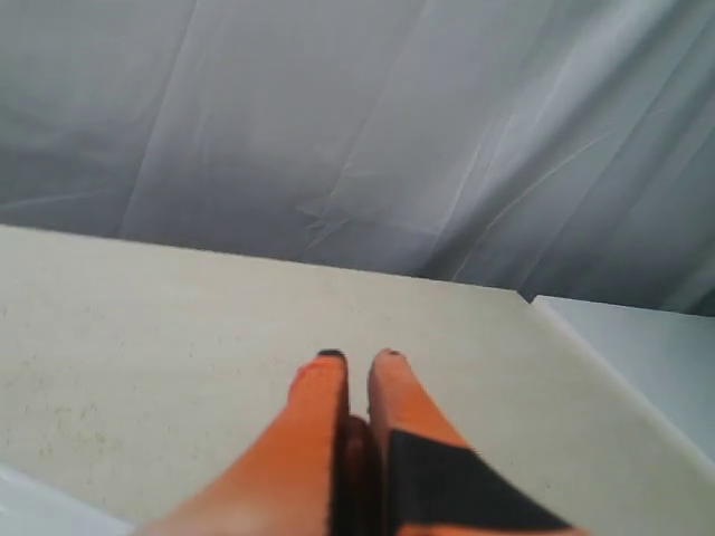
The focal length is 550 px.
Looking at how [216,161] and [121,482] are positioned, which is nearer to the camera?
[121,482]

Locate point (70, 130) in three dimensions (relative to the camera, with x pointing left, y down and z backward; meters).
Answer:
(0.277, -0.110, -0.541)

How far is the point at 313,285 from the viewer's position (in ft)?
1.970

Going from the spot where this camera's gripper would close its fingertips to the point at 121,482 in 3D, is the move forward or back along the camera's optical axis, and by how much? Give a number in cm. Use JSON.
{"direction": "forward", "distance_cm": 19.2}

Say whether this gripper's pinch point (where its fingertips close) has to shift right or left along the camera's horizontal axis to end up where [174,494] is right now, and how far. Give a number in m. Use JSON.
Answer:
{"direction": "left", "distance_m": 0.106}

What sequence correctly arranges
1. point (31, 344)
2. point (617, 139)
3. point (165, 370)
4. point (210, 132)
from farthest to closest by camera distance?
point (617, 139) → point (210, 132) → point (165, 370) → point (31, 344)

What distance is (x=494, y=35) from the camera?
2.267 ft

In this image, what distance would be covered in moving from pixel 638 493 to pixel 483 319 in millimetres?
261

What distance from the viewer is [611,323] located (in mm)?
958

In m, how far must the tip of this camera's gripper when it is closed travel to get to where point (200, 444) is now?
0.277

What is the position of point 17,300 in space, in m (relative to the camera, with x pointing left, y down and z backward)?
(0.235, 0.040, -0.386)

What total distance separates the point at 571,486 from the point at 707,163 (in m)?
0.798

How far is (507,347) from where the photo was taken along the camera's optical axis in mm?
701

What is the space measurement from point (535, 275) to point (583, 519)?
58.9 cm

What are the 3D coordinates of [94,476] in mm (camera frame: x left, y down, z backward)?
(145, 129, -308)

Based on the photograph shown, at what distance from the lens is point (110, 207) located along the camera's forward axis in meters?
0.603

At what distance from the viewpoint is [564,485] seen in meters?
0.509

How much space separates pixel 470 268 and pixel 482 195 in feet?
0.484

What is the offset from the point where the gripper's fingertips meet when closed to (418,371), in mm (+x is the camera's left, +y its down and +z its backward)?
(-62, 97, -436)

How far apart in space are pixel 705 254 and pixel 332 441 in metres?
1.434

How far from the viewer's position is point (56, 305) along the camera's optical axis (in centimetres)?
40.0

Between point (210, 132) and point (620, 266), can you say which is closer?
point (210, 132)

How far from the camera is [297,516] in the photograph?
62 millimetres

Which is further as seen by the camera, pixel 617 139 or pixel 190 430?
pixel 617 139

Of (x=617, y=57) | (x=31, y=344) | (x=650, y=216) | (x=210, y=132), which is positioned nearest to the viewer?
(x=31, y=344)

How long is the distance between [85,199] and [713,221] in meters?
1.215

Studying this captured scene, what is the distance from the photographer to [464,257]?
0.910 meters
